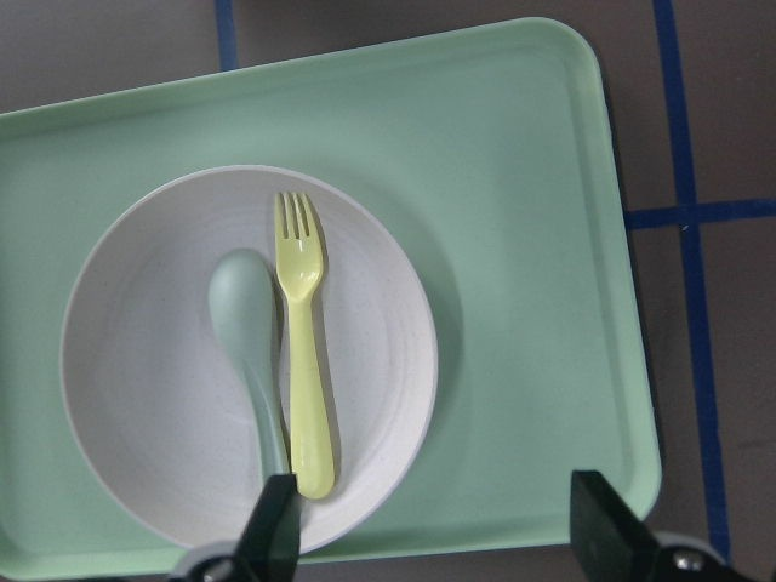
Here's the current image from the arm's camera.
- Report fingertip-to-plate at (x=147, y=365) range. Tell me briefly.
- Distance is 210mm.
